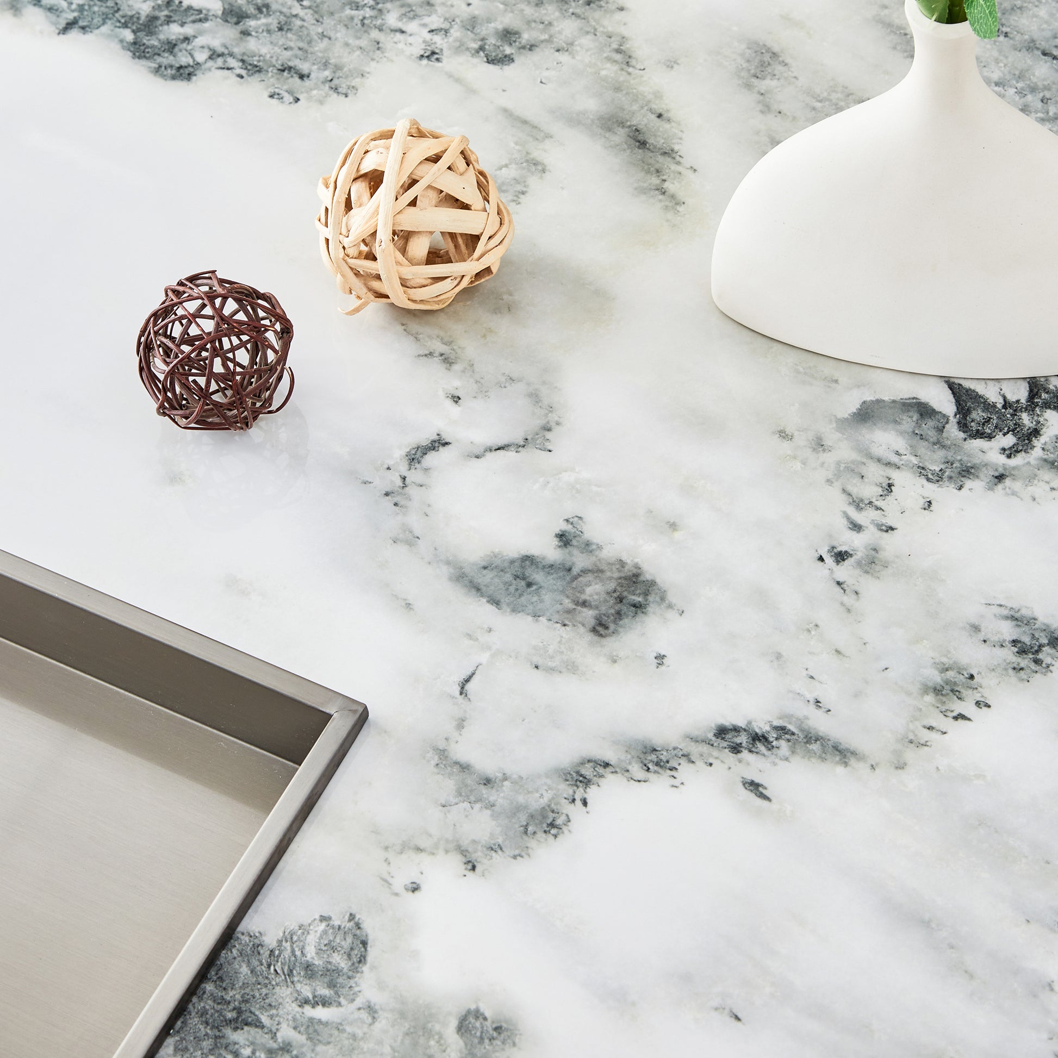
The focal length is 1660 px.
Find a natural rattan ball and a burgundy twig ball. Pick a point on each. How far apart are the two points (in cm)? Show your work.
Natural rattan ball: pixel (410, 218), depth ≈ 60.3 cm
Burgundy twig ball: pixel (216, 353), depth ≈ 58.6 cm
Difference across the image ≈ 8.4 cm
Depth difference = 60.3 − 58.6 = 1.7 cm
Total distance = √(difference across the image² + depth difference²) = √(8.4² + 1.7²) = 8.6 cm
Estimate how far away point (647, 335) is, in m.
0.659
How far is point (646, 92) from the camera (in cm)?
75.0
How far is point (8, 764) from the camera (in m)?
0.584
